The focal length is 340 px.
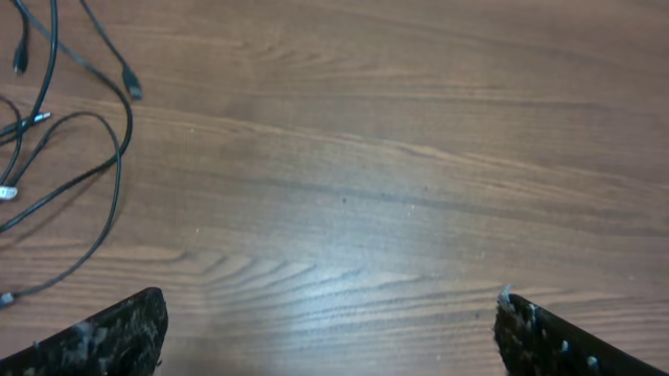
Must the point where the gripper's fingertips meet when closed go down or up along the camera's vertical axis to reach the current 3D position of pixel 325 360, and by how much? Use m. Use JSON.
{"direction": "down", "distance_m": 0.134}

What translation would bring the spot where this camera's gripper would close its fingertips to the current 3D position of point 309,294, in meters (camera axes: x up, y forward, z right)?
(-0.075, 0.254, -0.025)

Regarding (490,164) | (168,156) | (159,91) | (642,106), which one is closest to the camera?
(168,156)

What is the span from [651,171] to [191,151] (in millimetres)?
624

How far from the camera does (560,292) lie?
0.393 metres

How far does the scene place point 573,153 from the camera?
0.472m

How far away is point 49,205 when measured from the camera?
13.40 inches

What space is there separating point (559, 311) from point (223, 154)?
1.398ft

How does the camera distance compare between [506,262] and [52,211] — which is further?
[506,262]

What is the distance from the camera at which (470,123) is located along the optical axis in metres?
0.462

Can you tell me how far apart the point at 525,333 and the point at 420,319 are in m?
0.299

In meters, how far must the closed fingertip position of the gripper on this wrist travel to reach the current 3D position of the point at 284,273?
0.268

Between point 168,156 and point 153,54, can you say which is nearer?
point 168,156

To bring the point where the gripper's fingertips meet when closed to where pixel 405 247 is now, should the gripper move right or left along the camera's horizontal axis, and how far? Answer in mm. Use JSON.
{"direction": "right", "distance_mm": 79}

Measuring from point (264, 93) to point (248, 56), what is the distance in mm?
61

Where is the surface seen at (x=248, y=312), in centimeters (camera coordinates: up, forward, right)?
(-12.3, 33.4, -8.6)

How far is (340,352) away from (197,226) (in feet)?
0.639

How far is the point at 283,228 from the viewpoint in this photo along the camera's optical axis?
36.9cm

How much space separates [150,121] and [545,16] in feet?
2.089

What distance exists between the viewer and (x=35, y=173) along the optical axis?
349mm

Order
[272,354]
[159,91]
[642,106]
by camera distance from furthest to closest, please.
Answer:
1. [642,106]
2. [159,91]
3. [272,354]

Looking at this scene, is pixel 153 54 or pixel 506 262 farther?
pixel 153 54

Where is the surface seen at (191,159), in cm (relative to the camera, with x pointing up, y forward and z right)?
(3.3, 38.1, -16.2)

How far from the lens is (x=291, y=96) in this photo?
43.2 centimetres

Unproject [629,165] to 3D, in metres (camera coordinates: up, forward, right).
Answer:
(0.033, 0.481, 0.421)

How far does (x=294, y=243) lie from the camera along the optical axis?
365 mm

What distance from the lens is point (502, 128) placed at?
1.534ft
